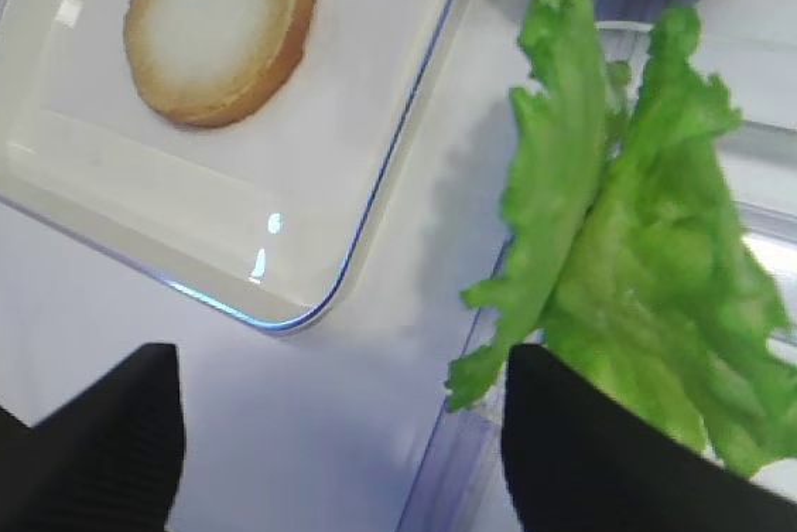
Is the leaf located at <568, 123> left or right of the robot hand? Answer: right
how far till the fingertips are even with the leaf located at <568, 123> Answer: about 0.027 m
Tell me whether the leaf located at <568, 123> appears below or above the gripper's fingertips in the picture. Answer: above
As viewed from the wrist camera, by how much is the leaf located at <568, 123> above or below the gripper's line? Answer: up: 0.040 m
